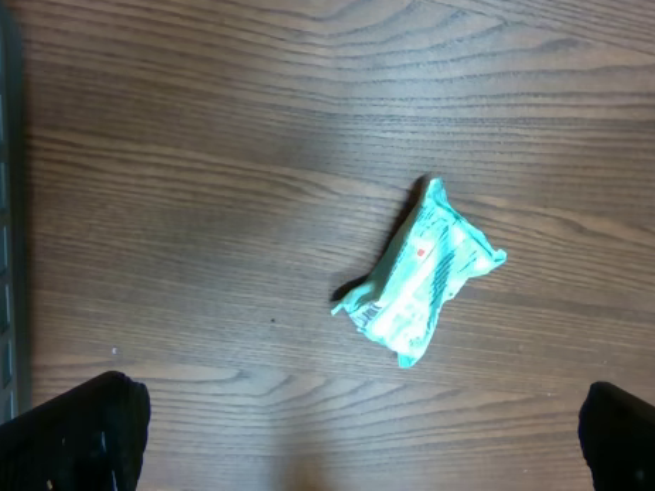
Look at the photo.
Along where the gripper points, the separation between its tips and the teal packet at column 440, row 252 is 206 millimetres.
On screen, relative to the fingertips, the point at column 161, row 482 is lower.
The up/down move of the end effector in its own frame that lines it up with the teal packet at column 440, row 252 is 74 millimetres down.
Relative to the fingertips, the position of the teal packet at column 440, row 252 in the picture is higher.
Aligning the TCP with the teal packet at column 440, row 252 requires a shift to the right.
